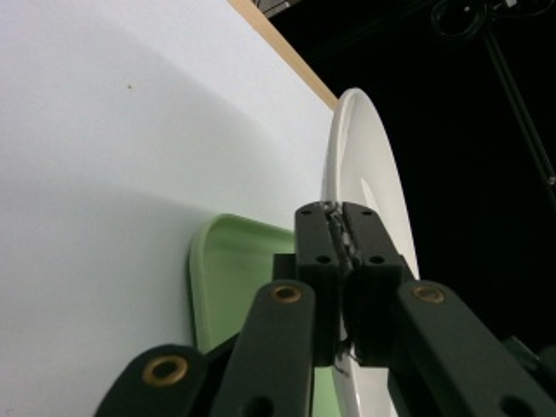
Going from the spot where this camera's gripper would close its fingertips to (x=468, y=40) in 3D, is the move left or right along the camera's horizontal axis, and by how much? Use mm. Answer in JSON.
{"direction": "right", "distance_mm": 476}

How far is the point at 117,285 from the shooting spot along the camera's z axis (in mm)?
166

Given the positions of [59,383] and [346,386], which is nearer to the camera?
[346,386]

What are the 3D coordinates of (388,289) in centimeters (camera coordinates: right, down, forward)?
(2.4, 1.8, 8.1)

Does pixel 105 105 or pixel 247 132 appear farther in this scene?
pixel 247 132

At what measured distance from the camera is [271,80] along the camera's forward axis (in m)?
0.386

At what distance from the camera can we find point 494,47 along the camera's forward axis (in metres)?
1.310

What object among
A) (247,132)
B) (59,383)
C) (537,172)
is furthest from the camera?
(537,172)

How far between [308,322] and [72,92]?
0.165 meters

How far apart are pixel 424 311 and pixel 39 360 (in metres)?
0.131

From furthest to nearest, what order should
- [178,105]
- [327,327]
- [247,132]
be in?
1. [247,132]
2. [178,105]
3. [327,327]

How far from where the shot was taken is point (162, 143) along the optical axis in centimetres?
21.7

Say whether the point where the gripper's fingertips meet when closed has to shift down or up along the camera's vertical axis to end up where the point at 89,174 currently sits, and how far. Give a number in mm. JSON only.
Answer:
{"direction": "up", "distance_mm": 22}

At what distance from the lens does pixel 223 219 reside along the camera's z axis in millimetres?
230

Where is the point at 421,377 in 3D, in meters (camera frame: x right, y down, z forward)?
(0.025, 0.029, 0.063)

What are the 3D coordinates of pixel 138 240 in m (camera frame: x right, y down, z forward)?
(-0.066, 0.015, 0.183)

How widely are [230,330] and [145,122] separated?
0.126m

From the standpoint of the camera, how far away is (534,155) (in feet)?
4.045

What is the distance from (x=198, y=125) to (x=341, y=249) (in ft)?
0.598

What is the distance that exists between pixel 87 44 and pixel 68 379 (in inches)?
6.03

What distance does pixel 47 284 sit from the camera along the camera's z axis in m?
0.142

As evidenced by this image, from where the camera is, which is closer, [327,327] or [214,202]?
[327,327]

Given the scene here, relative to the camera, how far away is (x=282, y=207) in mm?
324

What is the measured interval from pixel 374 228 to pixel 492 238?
1.403 m

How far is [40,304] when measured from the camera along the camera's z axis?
13.8cm

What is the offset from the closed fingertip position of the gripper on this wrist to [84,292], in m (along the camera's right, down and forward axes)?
(-0.093, 0.026, 0.040)

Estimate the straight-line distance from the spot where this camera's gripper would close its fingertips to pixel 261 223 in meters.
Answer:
0.156
